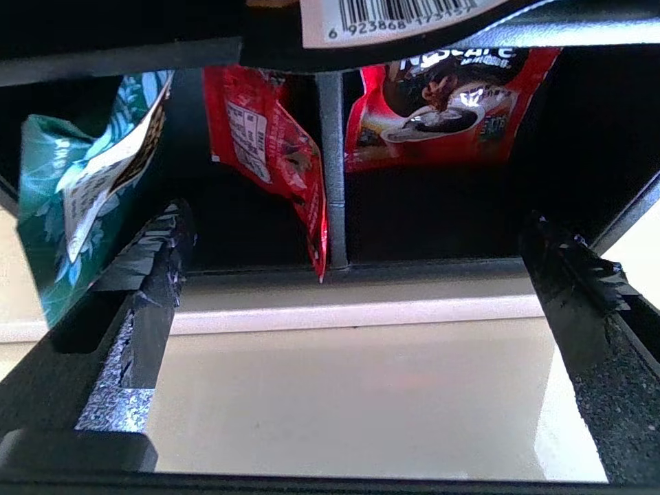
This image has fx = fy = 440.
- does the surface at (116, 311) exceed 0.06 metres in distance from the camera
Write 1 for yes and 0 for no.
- 1
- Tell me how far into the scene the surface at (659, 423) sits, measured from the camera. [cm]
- 7.5 centimetres.
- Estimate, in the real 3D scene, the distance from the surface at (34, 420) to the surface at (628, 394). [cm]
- 10.2 centimetres.
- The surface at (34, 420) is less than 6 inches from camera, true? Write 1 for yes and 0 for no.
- 1
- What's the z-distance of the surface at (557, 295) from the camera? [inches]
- 4.5 inches.
